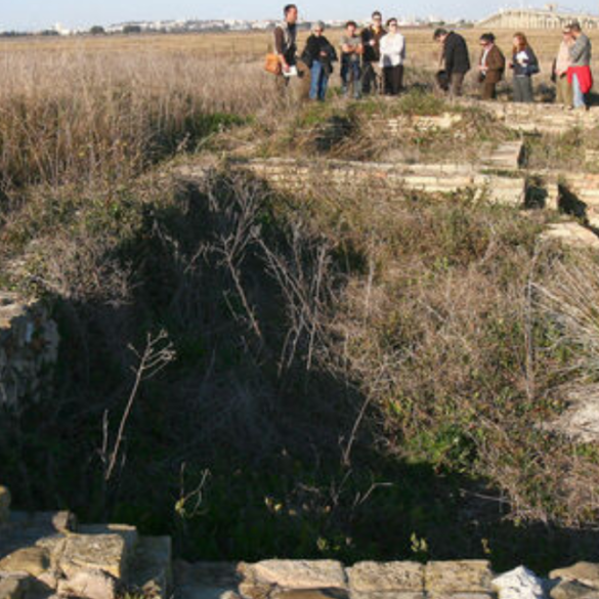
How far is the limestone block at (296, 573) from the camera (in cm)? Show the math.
Edge pixels: (250, 571), (344, 573)
True size ~ 33.6 cm
Size in the image = sqrt((344 - 250)**2 + (573 - 571)**2) = 94 px
Focal length ~ 870 px
Depth = focal length * true size / size in the image = 870 * 33.6 / 94 = 311.0 cm
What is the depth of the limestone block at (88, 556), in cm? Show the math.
Edge pixels: (60, 556), (126, 556)
True size ~ 21.7 cm
Size in the image = 126 - 60 = 66 px
Depth = focal length * true size / size in the image = 870 * 21.7 / 66 = 286.0 cm
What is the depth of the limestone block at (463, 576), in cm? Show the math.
Edge pixels: (424, 580), (493, 577)
True size ~ 24.0 cm
Size in the image = sqrt((493 - 424)**2 + (580 - 577)**2) = 69 px
Depth = focal length * true size / size in the image = 870 * 24.0 / 69 = 302.6 cm
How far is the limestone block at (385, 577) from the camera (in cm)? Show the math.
Edge pixels: (347, 576), (423, 577)
True size ~ 26.7 cm
Size in the image = sqrt((423 - 347)**2 + (577 - 576)**2) = 76 px
Depth = focal length * true size / size in the image = 870 * 26.7 / 76 = 305.6 cm
